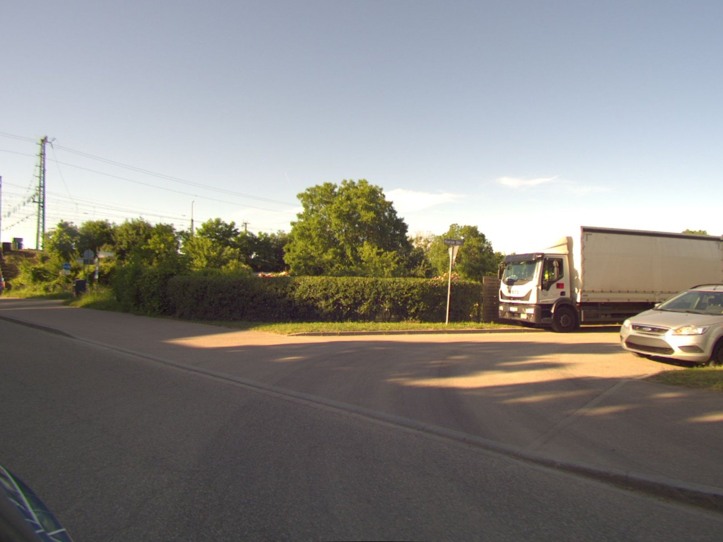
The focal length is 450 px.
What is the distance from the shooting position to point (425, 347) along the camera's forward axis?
11.4 meters

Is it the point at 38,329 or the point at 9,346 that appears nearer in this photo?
the point at 9,346

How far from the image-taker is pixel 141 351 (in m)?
11.1

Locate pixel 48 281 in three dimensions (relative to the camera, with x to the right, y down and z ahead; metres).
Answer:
(-34.18, 1.09, 50.49)

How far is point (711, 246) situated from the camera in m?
17.3

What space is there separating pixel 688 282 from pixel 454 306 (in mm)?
8943

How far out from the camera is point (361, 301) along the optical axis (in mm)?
16332

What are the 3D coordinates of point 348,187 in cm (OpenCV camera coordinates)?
(-148, -962, 5356)

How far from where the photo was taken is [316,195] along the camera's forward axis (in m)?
55.2

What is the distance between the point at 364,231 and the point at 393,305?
111 feet

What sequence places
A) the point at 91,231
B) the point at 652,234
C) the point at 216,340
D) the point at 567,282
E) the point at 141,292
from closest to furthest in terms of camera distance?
1. the point at 216,340
2. the point at 567,282
3. the point at 652,234
4. the point at 141,292
5. the point at 91,231

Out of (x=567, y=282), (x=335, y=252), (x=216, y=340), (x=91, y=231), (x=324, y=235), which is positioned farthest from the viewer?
(x=91, y=231)

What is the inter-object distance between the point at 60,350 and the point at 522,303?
13644 mm

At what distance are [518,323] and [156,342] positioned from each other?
1153 cm

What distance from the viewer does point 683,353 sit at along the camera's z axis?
7.60 metres

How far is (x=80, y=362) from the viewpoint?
9.58m

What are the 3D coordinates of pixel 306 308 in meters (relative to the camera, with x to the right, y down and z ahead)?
(-1.98, 1.30, 16.37)

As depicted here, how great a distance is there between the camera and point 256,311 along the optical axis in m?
16.9

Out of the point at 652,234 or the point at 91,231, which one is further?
the point at 91,231

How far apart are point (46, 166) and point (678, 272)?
76753 mm

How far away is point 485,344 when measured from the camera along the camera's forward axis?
39.3ft

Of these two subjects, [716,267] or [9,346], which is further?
[716,267]

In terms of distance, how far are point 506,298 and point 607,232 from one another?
164 inches
